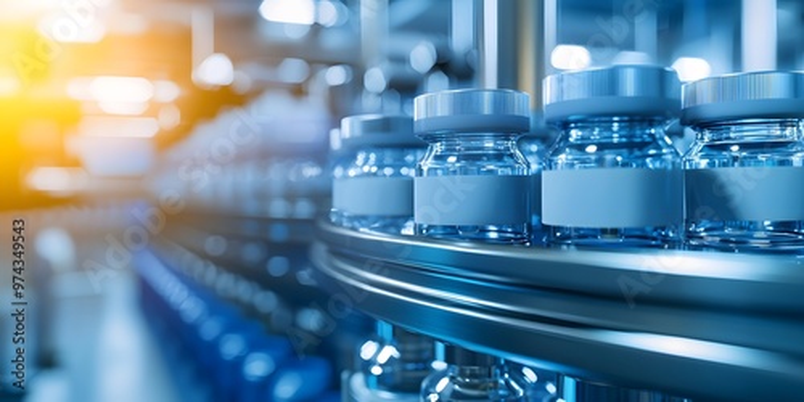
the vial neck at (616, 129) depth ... 242 mm.
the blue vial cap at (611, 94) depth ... 224 mm.
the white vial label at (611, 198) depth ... 224 mm.
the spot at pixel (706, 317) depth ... 186 mm.
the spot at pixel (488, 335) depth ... 221 mm.
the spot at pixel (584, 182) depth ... 227 mm.
